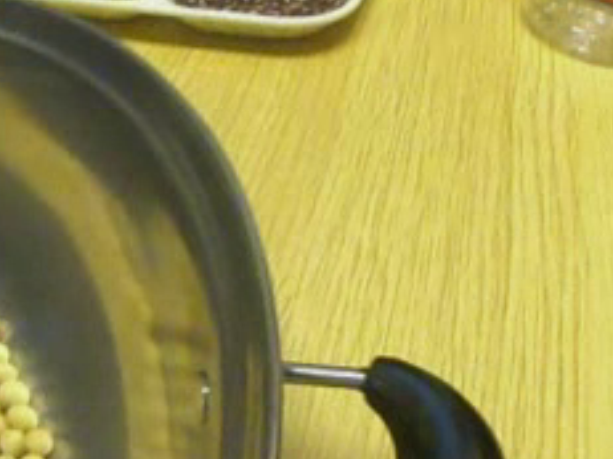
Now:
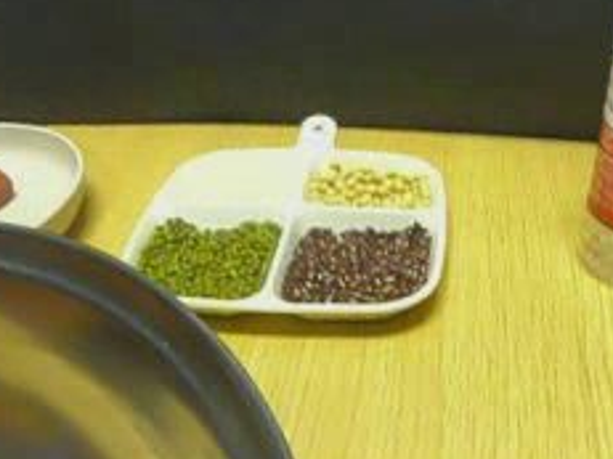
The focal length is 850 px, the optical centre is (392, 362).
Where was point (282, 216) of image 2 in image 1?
out of view
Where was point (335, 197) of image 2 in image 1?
out of view
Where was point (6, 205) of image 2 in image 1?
out of view
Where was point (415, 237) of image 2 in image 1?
out of view
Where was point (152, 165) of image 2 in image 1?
out of view
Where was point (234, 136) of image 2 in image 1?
out of view
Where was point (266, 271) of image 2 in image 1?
out of view
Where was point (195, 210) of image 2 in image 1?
out of view
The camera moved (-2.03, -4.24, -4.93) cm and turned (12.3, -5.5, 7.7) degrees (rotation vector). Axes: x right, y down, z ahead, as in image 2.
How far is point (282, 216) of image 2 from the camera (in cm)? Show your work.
Same point in image 1: out of view, so can't triangulate
Depth by eye ≈ 43.7 cm
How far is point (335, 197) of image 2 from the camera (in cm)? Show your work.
Same point in image 1: out of view, so can't triangulate
Depth by eye ≈ 45.4 cm
